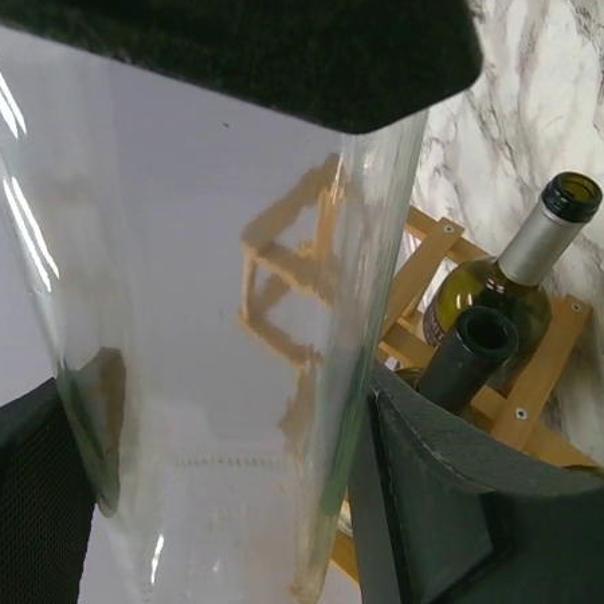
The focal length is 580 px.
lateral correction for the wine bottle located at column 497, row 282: right
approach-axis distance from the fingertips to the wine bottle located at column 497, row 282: 157 mm
